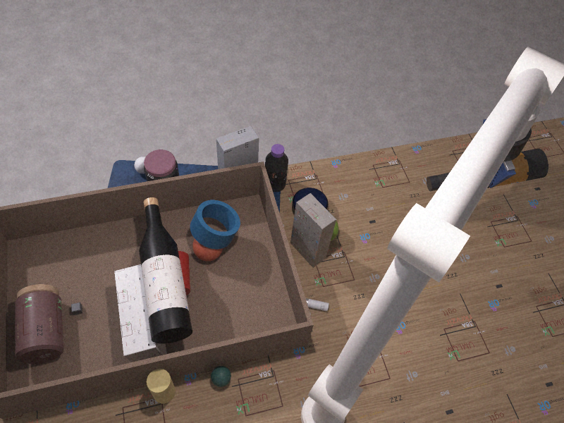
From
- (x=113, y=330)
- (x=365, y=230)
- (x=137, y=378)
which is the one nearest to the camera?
(x=137, y=378)

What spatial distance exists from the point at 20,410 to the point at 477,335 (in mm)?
925

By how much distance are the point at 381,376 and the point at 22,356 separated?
698mm

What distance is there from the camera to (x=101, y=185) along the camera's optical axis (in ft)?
6.810

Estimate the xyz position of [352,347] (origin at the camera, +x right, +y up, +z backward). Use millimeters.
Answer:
(101, -194, -768)

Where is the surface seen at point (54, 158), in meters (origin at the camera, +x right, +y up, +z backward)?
(-0.896, 0.210, -2.130)

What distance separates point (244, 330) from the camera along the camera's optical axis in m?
1.135

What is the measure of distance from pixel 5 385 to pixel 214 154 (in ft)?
4.287

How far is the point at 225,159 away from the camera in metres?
1.199

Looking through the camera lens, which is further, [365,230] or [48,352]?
[365,230]

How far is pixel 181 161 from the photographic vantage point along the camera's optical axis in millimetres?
2158

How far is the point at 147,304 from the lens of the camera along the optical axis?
3.323 feet

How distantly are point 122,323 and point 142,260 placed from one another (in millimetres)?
125

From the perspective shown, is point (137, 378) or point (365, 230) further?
point (365, 230)

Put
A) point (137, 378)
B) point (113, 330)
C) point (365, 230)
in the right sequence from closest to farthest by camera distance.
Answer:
point (137, 378), point (113, 330), point (365, 230)

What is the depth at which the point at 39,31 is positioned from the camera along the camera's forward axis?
8.248 feet

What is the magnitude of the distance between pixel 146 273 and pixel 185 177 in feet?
0.838

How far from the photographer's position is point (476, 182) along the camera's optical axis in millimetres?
651

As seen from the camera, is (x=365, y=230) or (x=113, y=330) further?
(x=365, y=230)

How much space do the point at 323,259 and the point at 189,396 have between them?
0.415 m

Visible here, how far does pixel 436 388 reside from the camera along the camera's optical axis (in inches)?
43.17

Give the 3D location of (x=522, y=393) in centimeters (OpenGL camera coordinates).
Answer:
(49.1, -37.0, -110.2)

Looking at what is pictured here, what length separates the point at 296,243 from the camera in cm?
122.9
